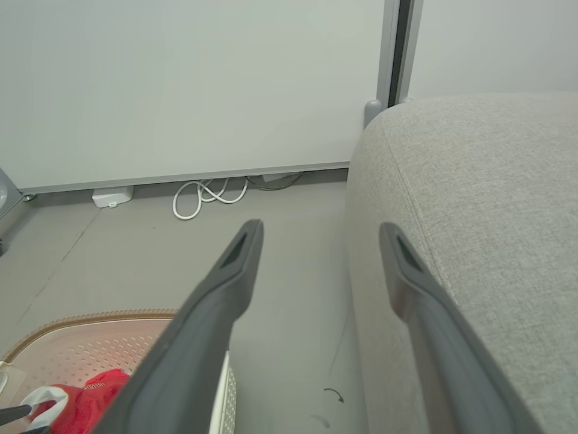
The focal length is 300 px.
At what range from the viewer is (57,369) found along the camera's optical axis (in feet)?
1.437

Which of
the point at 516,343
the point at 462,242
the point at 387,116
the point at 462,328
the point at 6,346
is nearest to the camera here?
the point at 462,328

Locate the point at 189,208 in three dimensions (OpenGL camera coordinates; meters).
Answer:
(-0.263, 0.022, -0.817)

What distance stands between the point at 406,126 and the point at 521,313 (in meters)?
0.248

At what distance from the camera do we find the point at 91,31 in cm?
57.3

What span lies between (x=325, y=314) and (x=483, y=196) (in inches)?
15.47

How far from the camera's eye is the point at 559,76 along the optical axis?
0.587 m

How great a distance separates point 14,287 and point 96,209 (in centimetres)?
25.6

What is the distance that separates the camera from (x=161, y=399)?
0.057 metres

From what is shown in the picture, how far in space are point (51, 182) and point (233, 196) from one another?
466 mm

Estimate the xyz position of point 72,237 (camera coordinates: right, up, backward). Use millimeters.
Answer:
(-537, -50, -783)

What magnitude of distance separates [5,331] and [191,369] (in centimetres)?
77.5

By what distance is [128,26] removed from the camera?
0.568m

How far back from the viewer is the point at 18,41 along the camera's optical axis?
584mm

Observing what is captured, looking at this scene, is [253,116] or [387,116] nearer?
[387,116]

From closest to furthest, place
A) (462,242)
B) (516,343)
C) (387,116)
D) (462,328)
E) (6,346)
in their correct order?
(462,328) < (516,343) < (462,242) < (387,116) < (6,346)

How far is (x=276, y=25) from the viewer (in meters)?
0.559

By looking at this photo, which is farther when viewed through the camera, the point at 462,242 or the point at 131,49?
the point at 131,49

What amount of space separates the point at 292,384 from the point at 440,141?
415mm

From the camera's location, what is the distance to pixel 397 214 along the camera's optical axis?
0.259 metres

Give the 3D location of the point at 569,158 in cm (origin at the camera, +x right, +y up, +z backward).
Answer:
(24.4, 5.1, -22.3)

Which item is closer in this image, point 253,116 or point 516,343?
point 516,343

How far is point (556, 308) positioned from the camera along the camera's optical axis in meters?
0.145
